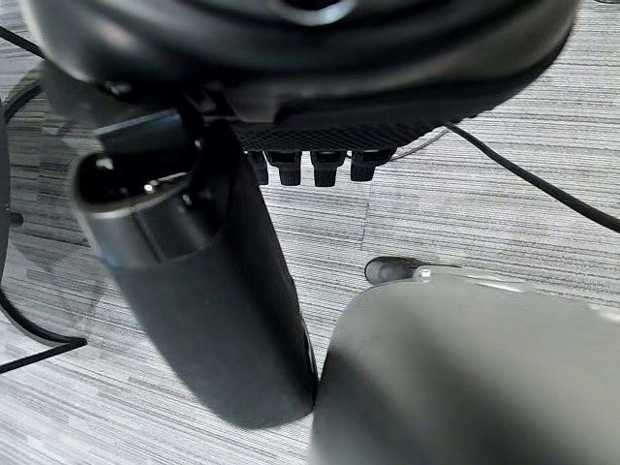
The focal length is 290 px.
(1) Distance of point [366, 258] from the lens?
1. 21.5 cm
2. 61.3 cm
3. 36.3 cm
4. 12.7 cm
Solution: 2.
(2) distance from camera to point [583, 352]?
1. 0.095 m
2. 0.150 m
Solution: 1.
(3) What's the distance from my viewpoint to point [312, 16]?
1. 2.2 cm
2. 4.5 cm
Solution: 2.
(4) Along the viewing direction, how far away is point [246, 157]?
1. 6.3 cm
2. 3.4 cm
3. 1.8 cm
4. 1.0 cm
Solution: 1.
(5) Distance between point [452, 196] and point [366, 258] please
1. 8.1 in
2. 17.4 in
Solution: 1.
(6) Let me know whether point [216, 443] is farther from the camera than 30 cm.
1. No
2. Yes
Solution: 2.
